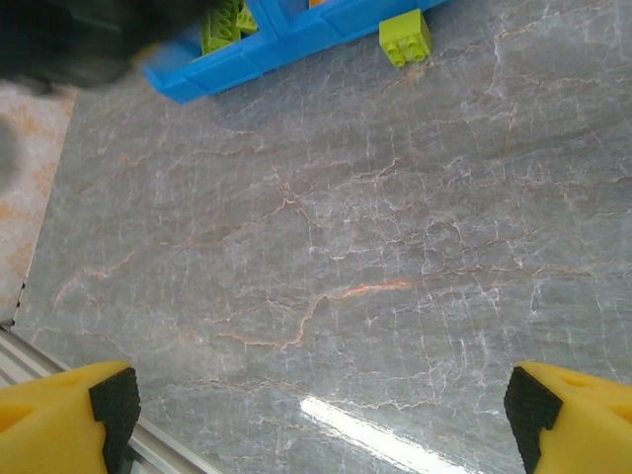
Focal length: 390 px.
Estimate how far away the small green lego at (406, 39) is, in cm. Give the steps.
True size: about 3.6 cm
Endpoints: (382, 48), (429, 31)
Size in pixels = sqrt((429 - 382)^2 + (48 - 31)^2) = 50 px
Depth = focal length * true size / size in pixels = 390 * 3.6 / 50 = 28.1 cm
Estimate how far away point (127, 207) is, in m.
0.47
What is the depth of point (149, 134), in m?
0.48
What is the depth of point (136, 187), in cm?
47.1
